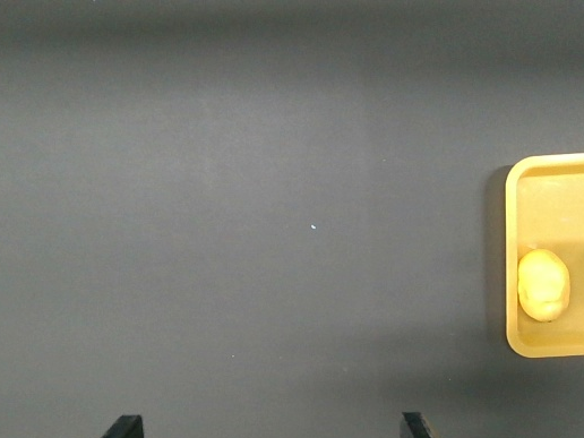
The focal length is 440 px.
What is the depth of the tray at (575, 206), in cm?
57.9
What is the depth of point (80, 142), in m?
0.59
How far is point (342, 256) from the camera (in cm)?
60.3
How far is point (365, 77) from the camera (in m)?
0.57
